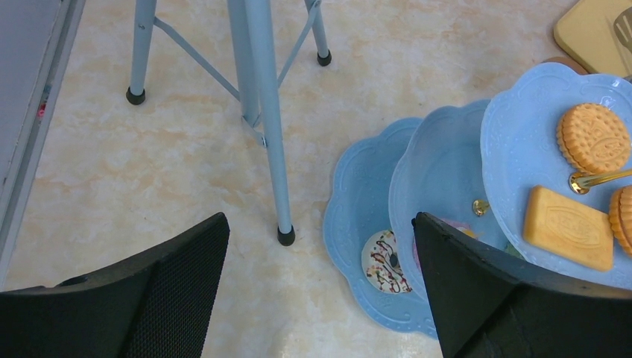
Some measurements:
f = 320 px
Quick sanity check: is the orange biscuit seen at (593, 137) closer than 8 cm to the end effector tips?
Nope
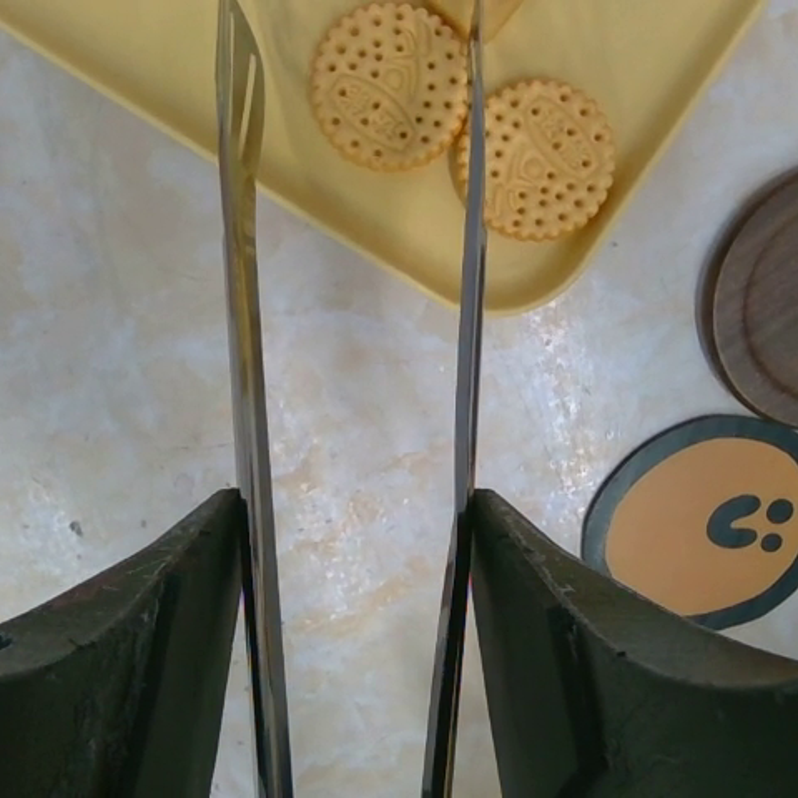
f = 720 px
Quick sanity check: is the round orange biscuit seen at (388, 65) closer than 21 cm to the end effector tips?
Yep
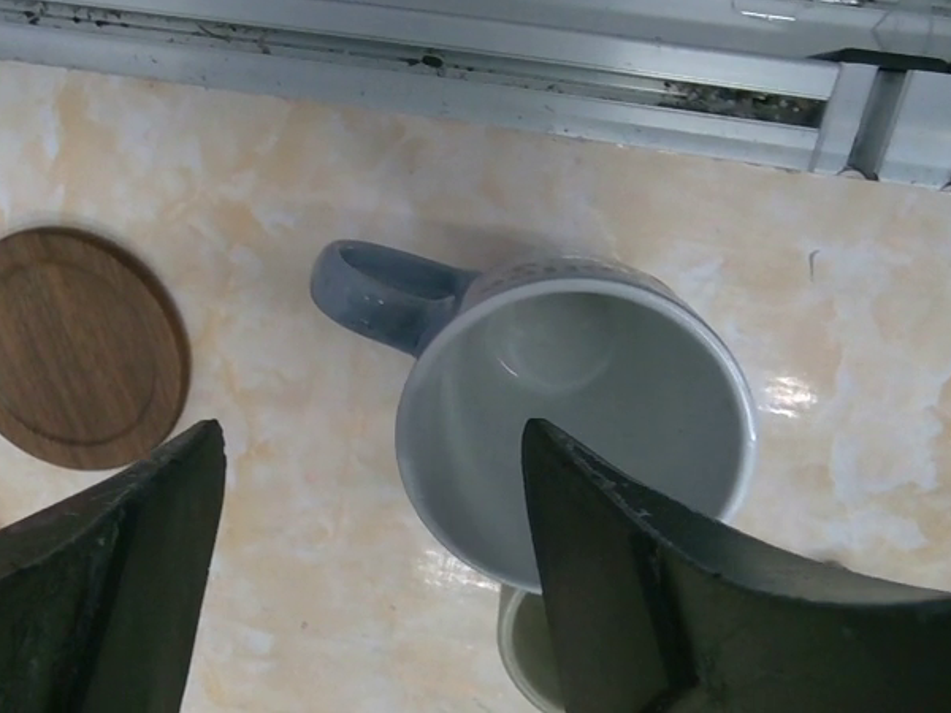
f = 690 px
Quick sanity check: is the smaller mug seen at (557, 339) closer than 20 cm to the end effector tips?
Yep
